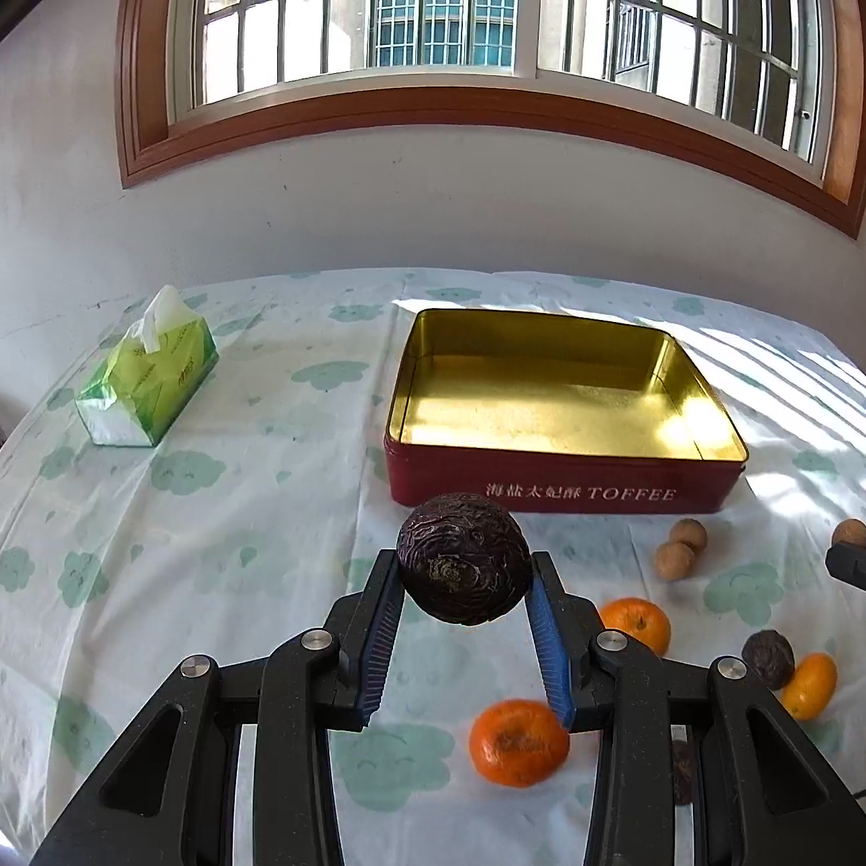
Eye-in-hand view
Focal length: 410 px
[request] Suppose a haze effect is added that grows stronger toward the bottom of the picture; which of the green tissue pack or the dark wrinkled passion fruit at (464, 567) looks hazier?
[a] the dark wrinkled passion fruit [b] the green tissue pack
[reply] [a]
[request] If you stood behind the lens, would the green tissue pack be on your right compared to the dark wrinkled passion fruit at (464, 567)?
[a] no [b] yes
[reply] [a]
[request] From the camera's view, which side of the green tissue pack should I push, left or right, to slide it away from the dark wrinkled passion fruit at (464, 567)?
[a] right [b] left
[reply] [a]
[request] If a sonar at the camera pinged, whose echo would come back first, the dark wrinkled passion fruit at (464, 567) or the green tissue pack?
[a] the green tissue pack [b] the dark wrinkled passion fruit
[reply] [b]
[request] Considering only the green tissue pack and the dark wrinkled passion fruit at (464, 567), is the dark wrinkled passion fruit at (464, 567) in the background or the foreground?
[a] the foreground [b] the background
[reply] [a]
